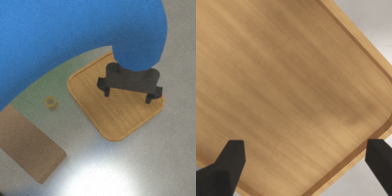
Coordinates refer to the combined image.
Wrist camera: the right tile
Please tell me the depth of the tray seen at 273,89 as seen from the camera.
Roughly 0.132 m
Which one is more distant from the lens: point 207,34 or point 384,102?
Point 384,102
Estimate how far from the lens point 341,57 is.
Roughly 0.128 m
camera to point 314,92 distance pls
Roughly 0.135 m
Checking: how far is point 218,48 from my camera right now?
Roughly 0.121 m
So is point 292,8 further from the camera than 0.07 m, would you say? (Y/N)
Y
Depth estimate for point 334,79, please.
Roughly 0.133 m
